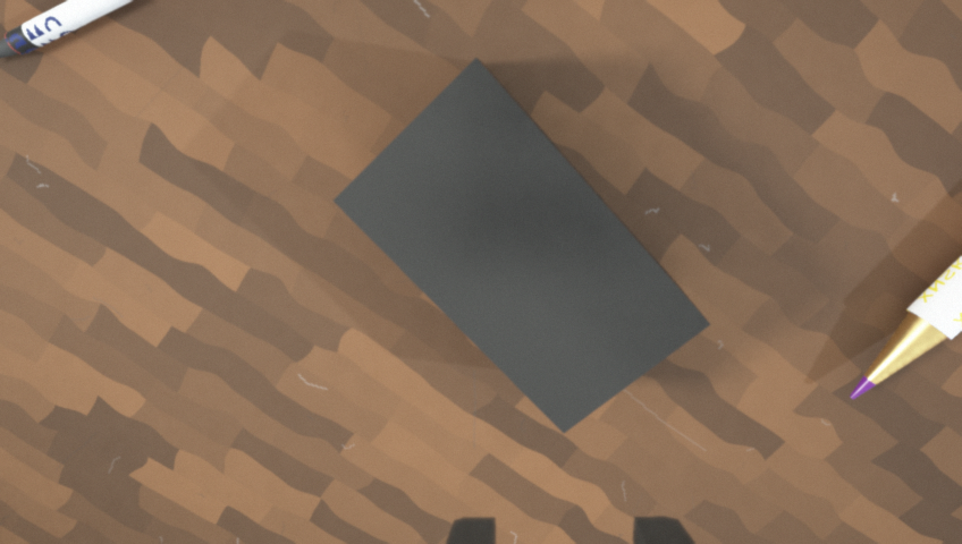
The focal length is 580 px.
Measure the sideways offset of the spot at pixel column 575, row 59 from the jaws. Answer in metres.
Right by 0.014 metres.

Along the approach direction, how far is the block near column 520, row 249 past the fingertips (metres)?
Approx. 0.083 metres.

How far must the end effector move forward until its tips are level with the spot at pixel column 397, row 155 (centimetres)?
Approx. 8.4 centimetres.

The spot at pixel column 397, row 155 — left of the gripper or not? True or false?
True.

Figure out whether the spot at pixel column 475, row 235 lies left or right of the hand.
Left.

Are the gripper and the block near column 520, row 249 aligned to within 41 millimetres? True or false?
True.

